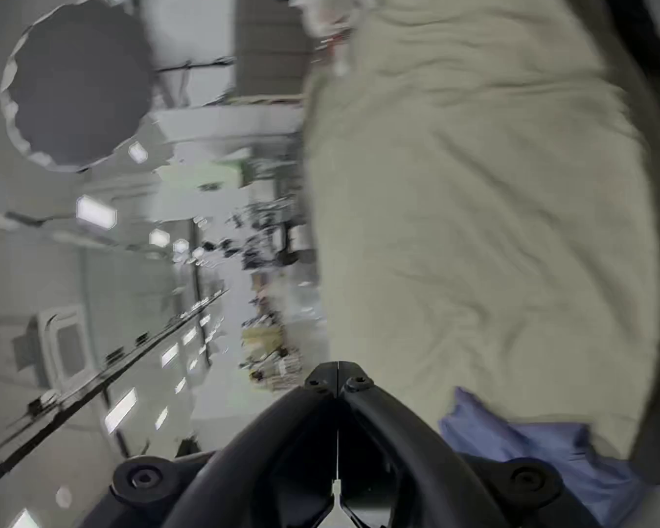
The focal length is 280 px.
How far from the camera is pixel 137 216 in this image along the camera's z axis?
5359 mm

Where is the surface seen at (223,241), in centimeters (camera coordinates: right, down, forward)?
(-166.1, -34.2, 410.8)

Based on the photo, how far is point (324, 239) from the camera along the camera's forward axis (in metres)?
1.074

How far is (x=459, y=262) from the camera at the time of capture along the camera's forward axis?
372 mm

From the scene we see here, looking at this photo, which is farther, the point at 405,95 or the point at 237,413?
the point at 237,413

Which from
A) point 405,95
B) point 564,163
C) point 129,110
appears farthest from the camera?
point 129,110

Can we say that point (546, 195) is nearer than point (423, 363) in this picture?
Yes

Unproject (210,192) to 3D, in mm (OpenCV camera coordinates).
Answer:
(-2645, -1538, 5600)

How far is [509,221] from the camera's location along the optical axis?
27.7cm

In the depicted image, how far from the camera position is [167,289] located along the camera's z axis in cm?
708.2

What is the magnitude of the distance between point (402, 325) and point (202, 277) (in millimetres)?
7655

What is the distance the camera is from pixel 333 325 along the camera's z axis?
3.597 feet

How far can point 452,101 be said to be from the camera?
324mm

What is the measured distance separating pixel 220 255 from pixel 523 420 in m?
4.390

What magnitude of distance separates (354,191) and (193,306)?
768.5 centimetres

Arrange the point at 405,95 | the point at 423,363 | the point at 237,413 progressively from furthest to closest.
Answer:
the point at 237,413 > the point at 423,363 > the point at 405,95

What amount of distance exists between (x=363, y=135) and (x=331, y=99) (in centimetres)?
28.0

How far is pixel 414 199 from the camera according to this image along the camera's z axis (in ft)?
1.516

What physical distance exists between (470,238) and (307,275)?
389.9 centimetres

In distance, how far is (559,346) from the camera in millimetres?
221

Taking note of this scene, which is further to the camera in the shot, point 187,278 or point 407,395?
point 187,278

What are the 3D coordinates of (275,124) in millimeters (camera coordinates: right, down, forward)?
(-696, -1740, 3132)

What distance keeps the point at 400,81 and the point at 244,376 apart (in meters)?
7.891
